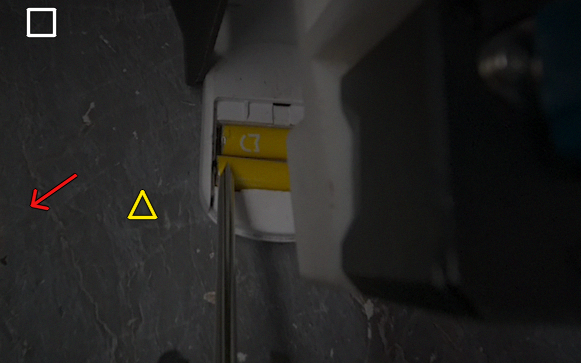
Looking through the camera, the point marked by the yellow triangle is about 16.3 cm away.
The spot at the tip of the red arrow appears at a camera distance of 15.3 cm.
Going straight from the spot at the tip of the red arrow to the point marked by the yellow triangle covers 3.7 cm.
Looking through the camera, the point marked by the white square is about 16.6 cm away.
